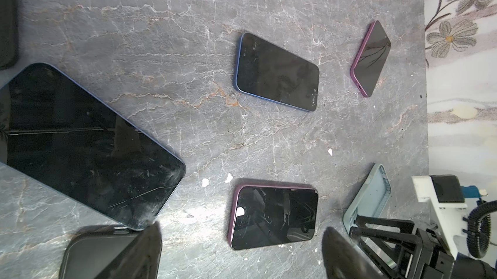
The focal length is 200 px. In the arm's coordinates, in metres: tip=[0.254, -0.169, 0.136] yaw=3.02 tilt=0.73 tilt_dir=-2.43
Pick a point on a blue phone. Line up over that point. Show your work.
Blue phone: at (68, 144)
Going straight down, the gripper lands at: (176, 182)
Offset right in the picture ≈ -0.085 m
Offset up in the picture ≈ 0.039 m
Picture right, in the arm's axes = (cos(yaw), sin(yaw)) = (cos(3.02), sin(3.02)) = (-0.993, 0.121)
Picture up, in the arm's axes = (-sin(yaw), cos(yaw)) = (-0.121, -0.993)
Move = offset right × picture right + offset up × picture up = -0.085 × (-0.993, 0.121) + 0.039 × (-0.121, -0.993) = (0.080, -0.049) m
New position = tip + move = (0.254, -0.169) + (0.080, -0.049) = (0.334, -0.218) m
Distance to move = √(0.080² + (-0.049)²) = 0.094 m
Lined up to begin with (within 0.02 m)? 0.094 ≥ 0.02, so no
